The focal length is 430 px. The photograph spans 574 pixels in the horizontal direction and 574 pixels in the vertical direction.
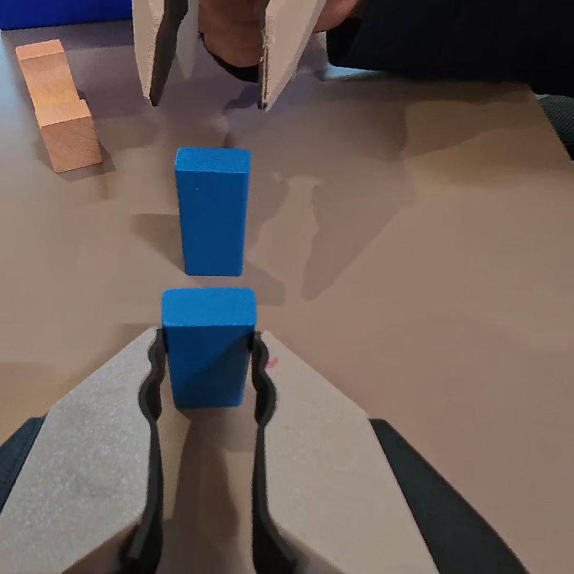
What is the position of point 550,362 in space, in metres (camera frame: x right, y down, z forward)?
(0.116, 0.038, 0.215)

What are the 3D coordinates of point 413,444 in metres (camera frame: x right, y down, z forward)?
(0.051, 0.067, 0.178)

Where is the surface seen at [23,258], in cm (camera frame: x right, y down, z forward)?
(-14.0, -1.5, 21.2)

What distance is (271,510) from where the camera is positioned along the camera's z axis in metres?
0.068

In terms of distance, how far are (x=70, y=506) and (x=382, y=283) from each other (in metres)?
0.193

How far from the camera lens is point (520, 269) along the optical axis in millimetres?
251

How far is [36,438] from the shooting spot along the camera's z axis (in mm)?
75

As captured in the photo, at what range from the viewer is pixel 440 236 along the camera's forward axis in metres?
0.260

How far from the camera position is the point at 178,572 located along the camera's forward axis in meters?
0.130

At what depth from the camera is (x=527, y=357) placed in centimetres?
21.5

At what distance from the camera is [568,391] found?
20.6cm

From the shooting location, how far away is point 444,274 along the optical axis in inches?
9.54

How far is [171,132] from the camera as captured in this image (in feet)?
0.965
